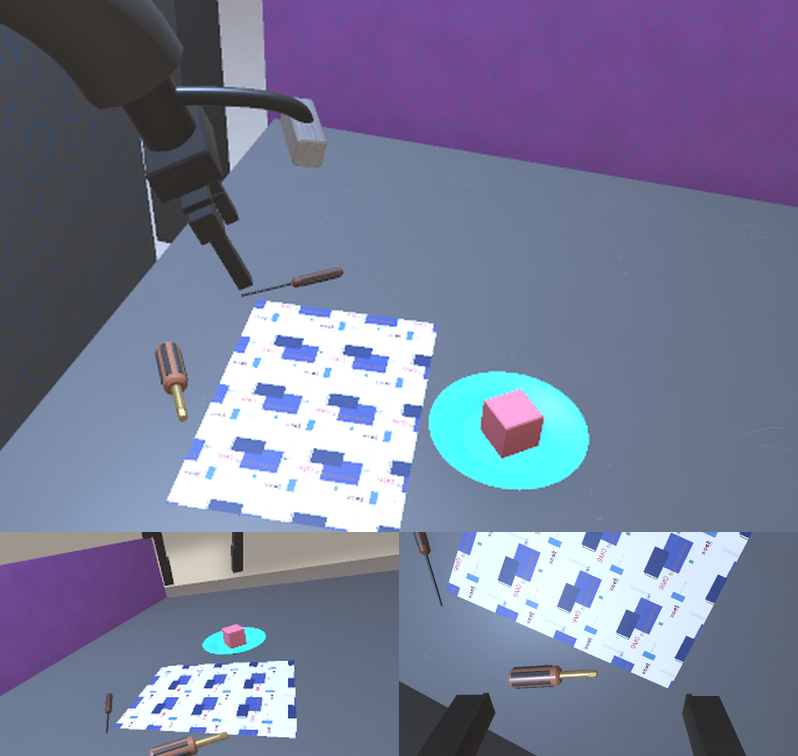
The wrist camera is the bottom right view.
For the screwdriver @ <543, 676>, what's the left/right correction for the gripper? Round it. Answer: Left by 7cm
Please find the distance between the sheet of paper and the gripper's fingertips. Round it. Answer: 23cm
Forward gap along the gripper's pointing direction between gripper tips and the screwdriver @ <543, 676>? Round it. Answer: 16cm
